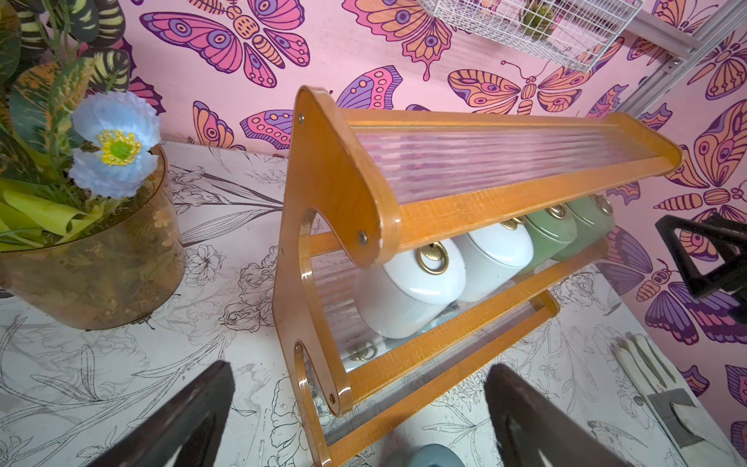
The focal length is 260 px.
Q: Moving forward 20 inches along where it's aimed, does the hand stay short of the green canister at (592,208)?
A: no
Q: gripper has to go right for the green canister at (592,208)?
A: yes
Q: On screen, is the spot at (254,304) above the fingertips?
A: yes
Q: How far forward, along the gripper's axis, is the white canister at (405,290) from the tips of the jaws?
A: about 8.1 centimetres
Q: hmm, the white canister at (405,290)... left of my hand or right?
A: right
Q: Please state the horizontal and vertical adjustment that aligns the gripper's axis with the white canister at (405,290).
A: 3.1 centimetres to the right; 3.0 centimetres down
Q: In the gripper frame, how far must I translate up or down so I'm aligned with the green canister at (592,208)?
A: 3.6 centimetres down
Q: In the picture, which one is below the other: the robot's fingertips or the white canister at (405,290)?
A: the robot's fingertips
